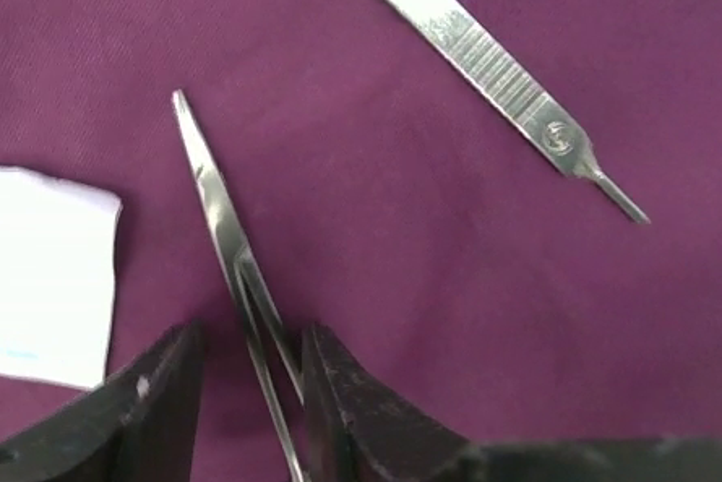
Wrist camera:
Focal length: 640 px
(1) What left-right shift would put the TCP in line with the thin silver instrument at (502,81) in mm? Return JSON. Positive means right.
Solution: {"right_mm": 51}
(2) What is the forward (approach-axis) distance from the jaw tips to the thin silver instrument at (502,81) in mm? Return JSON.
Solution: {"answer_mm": 26}
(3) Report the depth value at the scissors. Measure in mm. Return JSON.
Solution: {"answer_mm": 138}
